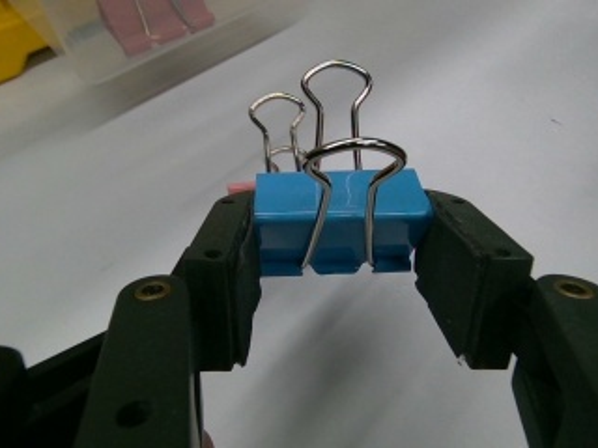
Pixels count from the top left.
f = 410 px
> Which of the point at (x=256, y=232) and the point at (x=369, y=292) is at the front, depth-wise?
the point at (x=256, y=232)
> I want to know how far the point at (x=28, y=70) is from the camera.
20.7 cm
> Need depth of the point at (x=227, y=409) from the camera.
12.0 cm
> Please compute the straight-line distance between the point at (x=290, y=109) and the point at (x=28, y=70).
13.5 cm
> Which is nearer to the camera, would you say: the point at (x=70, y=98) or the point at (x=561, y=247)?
the point at (x=561, y=247)
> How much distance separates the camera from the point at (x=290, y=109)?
19.2 cm
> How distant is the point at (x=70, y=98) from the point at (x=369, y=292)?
16.7 cm
